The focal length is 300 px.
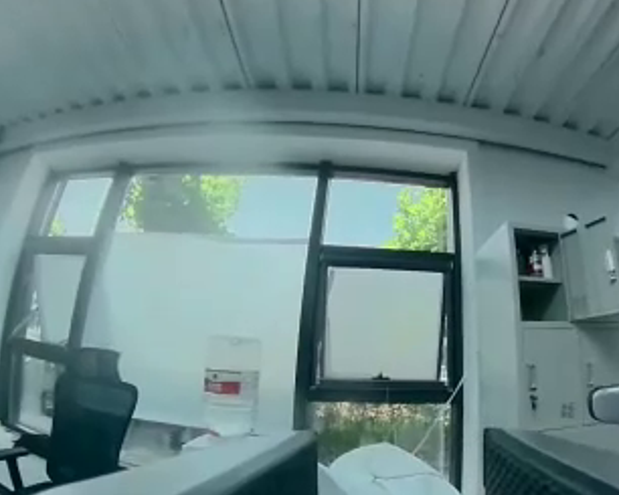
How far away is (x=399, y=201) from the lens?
7.768ft

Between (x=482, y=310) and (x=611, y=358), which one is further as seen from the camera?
(x=482, y=310)

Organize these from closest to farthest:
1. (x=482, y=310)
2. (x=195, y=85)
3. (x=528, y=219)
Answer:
(x=482, y=310) < (x=528, y=219) < (x=195, y=85)

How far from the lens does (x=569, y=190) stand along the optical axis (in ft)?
5.983

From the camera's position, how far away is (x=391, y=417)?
179.6cm

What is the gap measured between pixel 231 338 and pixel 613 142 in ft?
10.589

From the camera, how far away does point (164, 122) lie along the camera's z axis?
244.3 centimetres

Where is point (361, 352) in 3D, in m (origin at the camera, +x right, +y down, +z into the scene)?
(0.334, 0.730, 2.044)

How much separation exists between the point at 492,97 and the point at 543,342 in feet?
6.038

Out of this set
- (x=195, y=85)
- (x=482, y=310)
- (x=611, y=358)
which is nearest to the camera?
(x=611, y=358)

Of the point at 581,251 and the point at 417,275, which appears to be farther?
the point at 417,275

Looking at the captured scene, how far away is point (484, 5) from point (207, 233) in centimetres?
244.8

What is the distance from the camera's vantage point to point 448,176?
2324mm

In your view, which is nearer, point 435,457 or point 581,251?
point 581,251

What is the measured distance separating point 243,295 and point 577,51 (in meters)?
2.853

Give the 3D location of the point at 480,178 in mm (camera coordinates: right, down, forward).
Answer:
(1181, -529, 1953)

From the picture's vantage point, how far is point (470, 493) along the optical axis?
4.257ft

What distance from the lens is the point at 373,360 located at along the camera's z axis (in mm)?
2018

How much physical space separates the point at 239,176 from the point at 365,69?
1299 millimetres

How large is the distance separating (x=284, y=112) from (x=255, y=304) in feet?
4.513

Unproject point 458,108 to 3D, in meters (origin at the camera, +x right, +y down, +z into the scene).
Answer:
(1.053, -1.101, 2.069)

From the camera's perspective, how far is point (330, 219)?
7.826ft

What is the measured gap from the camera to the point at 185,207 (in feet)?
8.740
